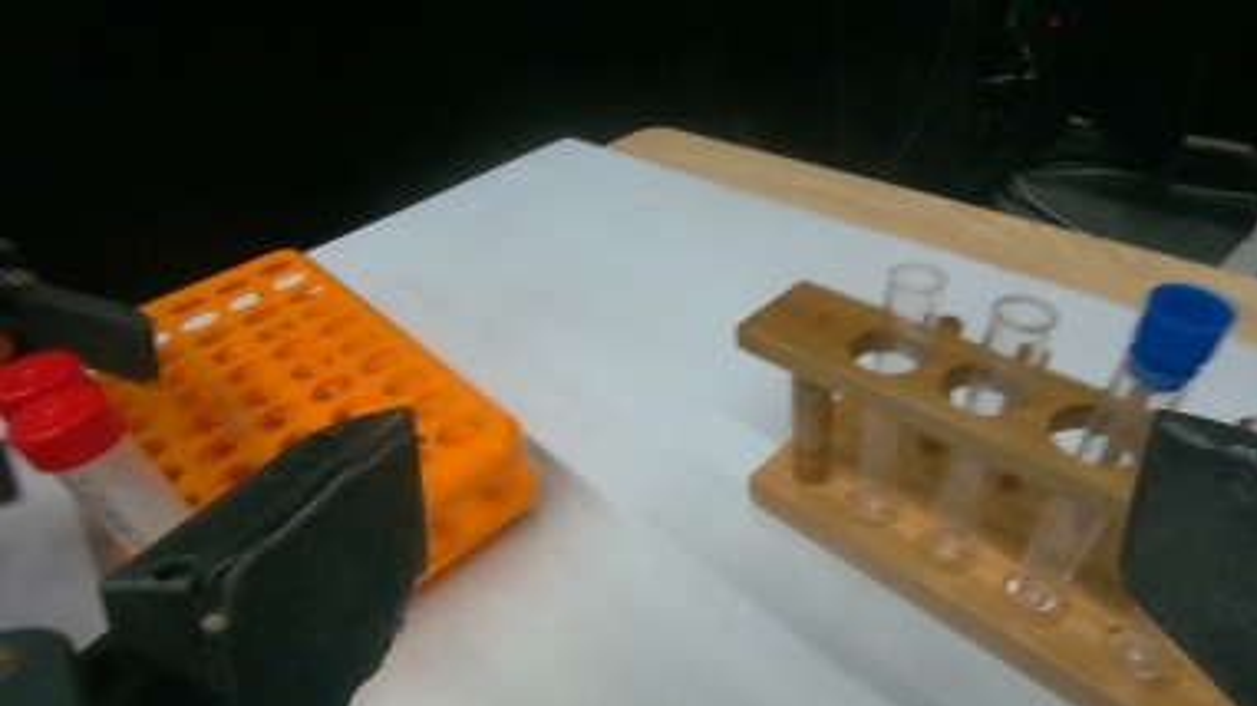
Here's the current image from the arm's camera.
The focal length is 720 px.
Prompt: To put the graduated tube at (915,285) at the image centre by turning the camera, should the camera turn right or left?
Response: right

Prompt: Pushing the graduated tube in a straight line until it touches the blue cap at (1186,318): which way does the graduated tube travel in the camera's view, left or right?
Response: right

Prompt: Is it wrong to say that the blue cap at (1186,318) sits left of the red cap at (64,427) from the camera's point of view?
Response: yes

